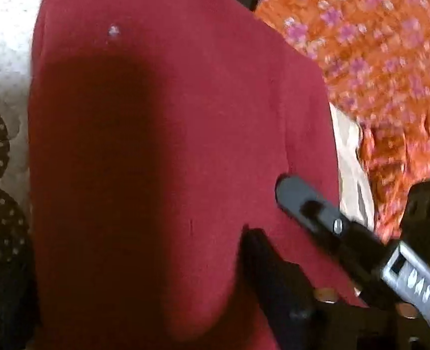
Q1. Checking: how far is pixel (115, 240) from my camera right now? In cm, please. Reply in plain English.
A1. I'd say 8.5 cm.

Q2. how far between the orange flowered cloth at (380, 6) and pixel (115, 240)
In cm, please. Reply in plain English.
A2. Best guess: 41.0 cm.

Q3. Guess how far the orange flowered cloth at (380, 6) is from the lens. In cm, please. Reply in plain English.
A3. 31.5 cm, roughly.

Q4. Which is the more distant of pixel (188, 344) and pixel (348, 64)? Reply in plain English.
A4. Pixel (348, 64) is more distant.

Q5. Please report the distance between the lens and pixel (275, 232). In cm, please. Reply in plain English.
A5. It's about 14.2 cm away.

